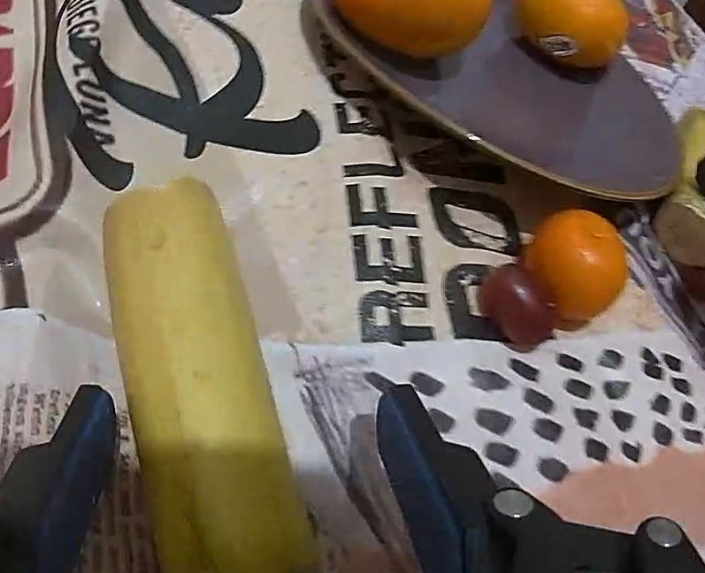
The purple plate @ x=558, y=112 and the yellow-green corn cob @ x=200, y=386: which of them is farther from the lens? Reply in plain English. -> The purple plate is more distant.
How far into the scene is pixel x=75, y=446, counting from the camera? Reply in plain English. -> The camera is 8.4 centimeters from pixel x=75, y=446.
How much distance separates the camera from the smaller orange @ x=576, y=263? Reply in plain English. -> Depth: 16.3 centimeters.
I'd like to know the distance between the purple plate @ x=558, y=112 and pixel x=227, y=459. Reply in plain English. -> The distance is about 21.4 centimeters.
How far is the dark red grape @ x=514, y=302 located from the smaller orange @ x=576, y=263? Reply in plain English. -> I get 2.5 centimeters.
How distant is the yellow-green corn cob @ x=200, y=386 from pixel x=423, y=552? Reply in plain English. -> About 5.7 centimeters, straight-line.
Give me the range from the camera to the dark red grape @ x=514, y=302. Reply in plain English. -> It's about 16.2 centimeters away.
